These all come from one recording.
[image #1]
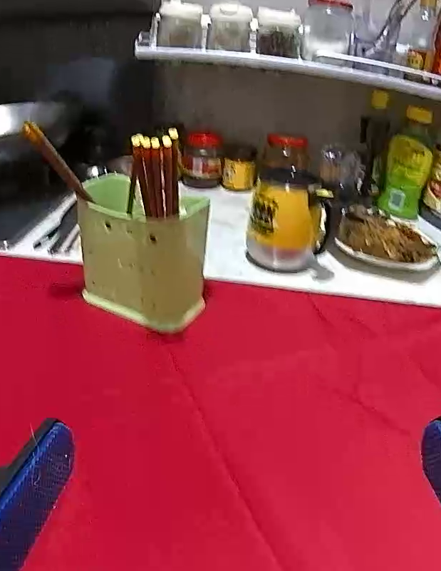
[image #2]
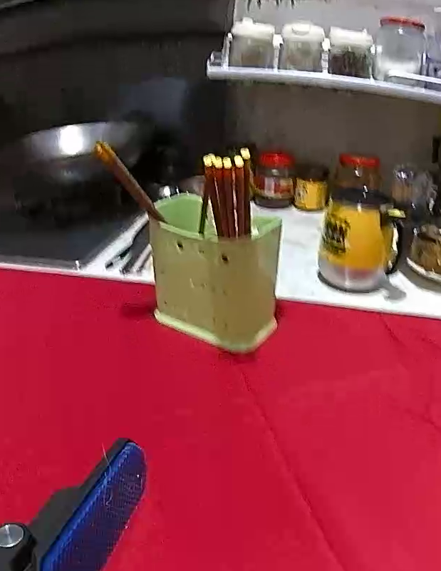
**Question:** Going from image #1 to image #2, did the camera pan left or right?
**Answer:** Left.

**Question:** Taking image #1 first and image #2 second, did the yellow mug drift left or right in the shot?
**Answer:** Right.

